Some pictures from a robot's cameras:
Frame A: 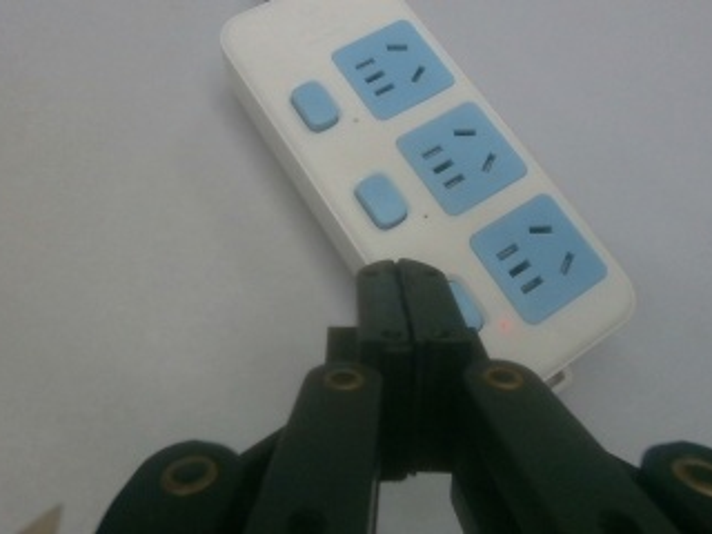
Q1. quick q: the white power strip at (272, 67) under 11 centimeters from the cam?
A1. no

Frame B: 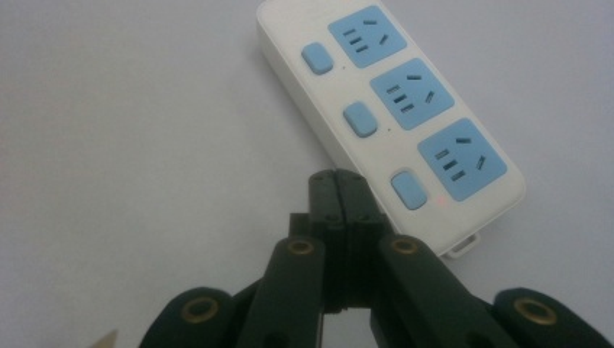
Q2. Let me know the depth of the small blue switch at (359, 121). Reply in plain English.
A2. Close to 15.3 centimeters.

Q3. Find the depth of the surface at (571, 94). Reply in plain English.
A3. About 20.1 centimeters from the camera.

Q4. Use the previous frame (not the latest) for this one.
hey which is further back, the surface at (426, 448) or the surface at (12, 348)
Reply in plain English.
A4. The surface at (12, 348) is more distant.

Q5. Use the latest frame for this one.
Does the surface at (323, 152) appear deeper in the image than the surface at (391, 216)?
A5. yes

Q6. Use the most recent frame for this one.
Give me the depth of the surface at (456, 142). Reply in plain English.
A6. About 15.4 centimeters from the camera.

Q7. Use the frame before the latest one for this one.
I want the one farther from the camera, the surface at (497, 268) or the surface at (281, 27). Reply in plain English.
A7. That's the surface at (281, 27).

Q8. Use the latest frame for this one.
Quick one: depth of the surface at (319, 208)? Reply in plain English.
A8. Roughly 8.9 centimeters.

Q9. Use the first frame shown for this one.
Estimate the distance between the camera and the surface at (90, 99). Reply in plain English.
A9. Somewhere near 19.2 centimeters.

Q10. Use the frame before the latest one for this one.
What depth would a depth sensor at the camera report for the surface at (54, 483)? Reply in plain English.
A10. Somewhere near 15.2 centimeters.

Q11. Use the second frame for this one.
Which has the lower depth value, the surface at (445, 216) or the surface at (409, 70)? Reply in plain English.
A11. I'd say the surface at (445, 216).

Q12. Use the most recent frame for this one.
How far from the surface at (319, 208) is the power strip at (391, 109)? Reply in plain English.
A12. ~9.0 centimeters

